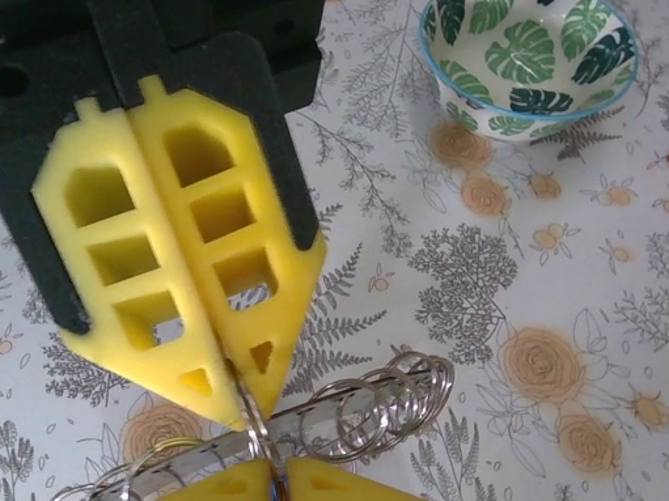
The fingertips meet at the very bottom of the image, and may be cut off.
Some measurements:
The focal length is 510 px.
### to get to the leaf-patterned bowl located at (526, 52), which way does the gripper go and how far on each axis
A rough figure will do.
The leaf-patterned bowl is 169 millimeters to the right, 72 millimeters up and 300 millimeters forward.

